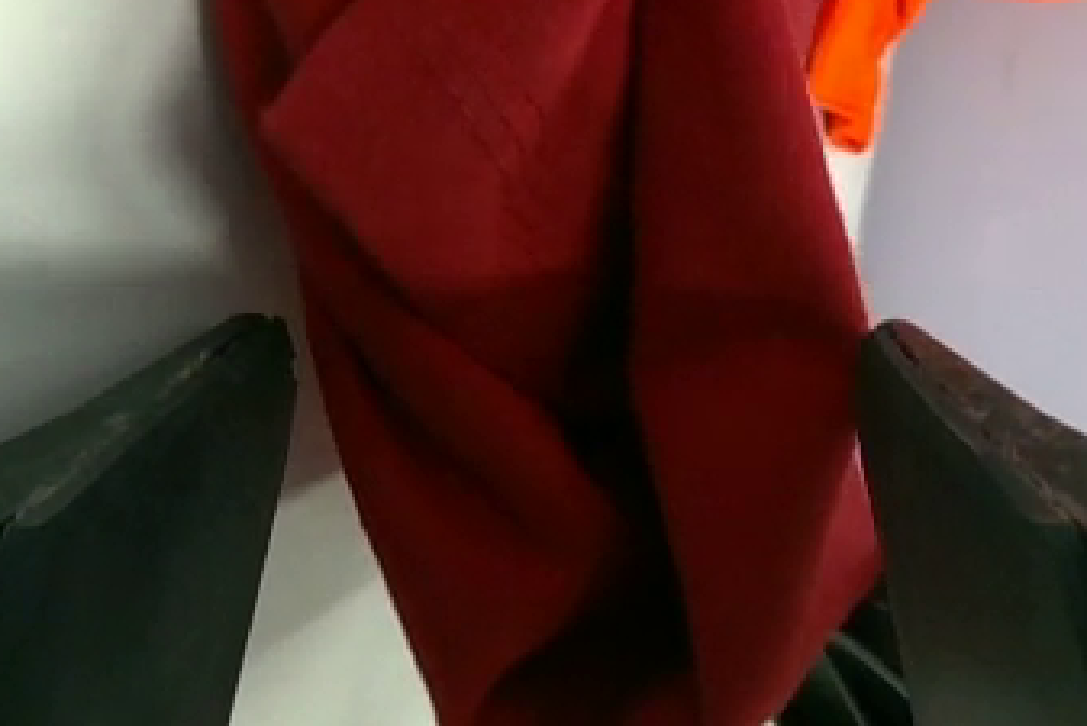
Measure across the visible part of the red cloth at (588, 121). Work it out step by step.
True size ~ 6.4 cm
Edges: (253, 121), (811, 121)
Apparent size = 811 - 253 = 558 px
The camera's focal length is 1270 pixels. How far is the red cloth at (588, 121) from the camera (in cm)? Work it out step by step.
Depth = focal length * true size / apparent size = 1270 * 6.4 / 558 = 14.6 cm
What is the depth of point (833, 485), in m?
0.15
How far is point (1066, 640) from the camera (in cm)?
8.1
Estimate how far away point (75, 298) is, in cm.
13.0
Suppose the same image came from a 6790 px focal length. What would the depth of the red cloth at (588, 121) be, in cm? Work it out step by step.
Depth = focal length * true size / apparent size = 6790 * 6.4 / 558 = 77.9 cm
